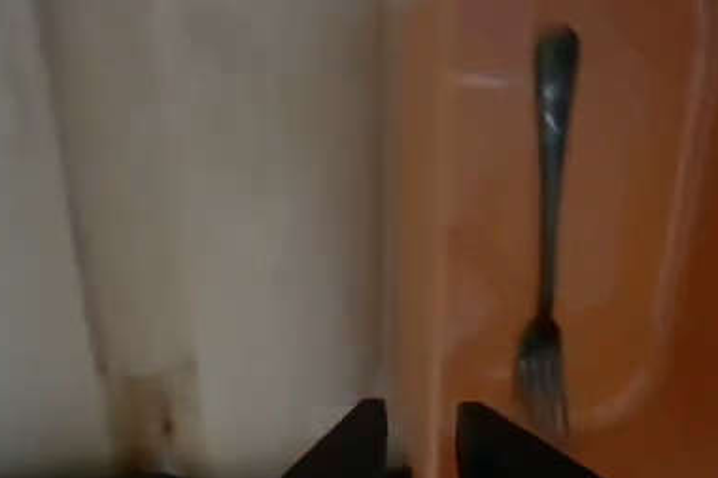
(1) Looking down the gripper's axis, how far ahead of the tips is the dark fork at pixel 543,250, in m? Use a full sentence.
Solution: Ignoring sideways offset, the dark fork at pixel 543,250 is ahead of the fingertips along the tool axis by 0.209 m.
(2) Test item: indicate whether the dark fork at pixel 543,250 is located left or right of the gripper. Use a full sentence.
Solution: To bring the tool in line with the dark fork at pixel 543,250, nudge it right.
